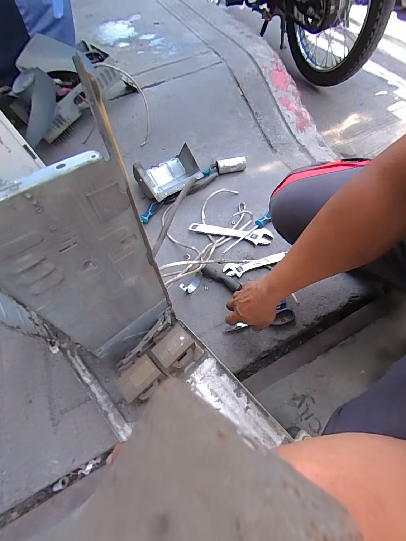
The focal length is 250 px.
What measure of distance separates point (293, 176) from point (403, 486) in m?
0.407

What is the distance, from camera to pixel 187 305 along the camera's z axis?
649 millimetres

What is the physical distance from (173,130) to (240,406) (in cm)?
91.8

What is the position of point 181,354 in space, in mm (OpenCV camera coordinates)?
(-43, 166, 504)

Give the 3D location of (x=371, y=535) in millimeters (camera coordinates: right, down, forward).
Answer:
(140, 220, 214)

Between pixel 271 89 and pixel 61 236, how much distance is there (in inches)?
43.09

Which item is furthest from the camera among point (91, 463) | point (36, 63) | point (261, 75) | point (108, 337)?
point (261, 75)

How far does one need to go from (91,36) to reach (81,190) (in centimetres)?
160.7

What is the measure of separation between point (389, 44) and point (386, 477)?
6.601ft

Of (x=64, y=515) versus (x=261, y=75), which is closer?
(x=64, y=515)

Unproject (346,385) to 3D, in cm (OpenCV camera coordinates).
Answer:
(32.7, 26.1, 57.3)

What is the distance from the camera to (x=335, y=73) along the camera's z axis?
3.533 feet

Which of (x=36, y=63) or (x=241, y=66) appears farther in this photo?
(x=241, y=66)

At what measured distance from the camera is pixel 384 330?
0.613 metres

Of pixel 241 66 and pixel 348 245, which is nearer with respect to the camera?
pixel 348 245

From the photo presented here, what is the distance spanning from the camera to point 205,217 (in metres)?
0.774

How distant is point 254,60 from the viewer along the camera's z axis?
3.285 ft

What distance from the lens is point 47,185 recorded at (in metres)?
0.230

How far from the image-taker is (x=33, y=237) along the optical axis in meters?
0.253

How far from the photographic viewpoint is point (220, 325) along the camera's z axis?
0.623 meters

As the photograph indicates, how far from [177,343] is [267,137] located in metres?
0.840

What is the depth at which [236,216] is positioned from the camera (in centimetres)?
75.4

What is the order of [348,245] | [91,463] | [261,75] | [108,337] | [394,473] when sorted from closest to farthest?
[394,473]
[348,245]
[108,337]
[91,463]
[261,75]
